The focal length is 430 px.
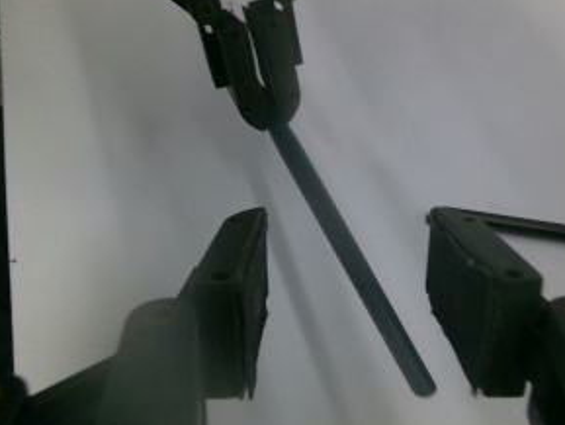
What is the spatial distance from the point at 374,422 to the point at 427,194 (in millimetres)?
102

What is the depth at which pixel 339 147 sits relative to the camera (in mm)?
214

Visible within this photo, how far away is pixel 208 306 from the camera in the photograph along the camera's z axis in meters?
0.07

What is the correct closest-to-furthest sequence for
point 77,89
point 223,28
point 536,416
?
1. point 536,416
2. point 223,28
3. point 77,89

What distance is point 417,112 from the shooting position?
216 millimetres

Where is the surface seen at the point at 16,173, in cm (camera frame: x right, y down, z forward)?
(-14.1, -2.1, 23.6)

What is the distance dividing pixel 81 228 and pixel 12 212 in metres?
0.04

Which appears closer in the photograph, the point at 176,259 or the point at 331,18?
the point at 176,259

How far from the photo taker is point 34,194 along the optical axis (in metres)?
0.23

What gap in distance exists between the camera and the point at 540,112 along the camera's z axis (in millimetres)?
206

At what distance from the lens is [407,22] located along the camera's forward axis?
23.8 cm

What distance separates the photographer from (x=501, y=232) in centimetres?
18.6

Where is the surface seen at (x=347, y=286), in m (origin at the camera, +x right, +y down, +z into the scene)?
(0.029, 0.033, 0.187)

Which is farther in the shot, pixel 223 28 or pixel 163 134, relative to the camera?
pixel 163 134

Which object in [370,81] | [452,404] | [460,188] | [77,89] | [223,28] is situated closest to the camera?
[223,28]

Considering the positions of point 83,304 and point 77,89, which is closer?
point 83,304

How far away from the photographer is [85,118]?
0.24m

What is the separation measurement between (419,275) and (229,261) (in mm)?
127

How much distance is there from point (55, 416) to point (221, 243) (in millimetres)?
39

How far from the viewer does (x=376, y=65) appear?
0.753ft

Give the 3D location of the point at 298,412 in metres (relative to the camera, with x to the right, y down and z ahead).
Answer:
(0.007, 0.080, 0.171)

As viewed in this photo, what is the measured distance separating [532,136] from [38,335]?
253 mm

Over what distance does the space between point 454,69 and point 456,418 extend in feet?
0.56
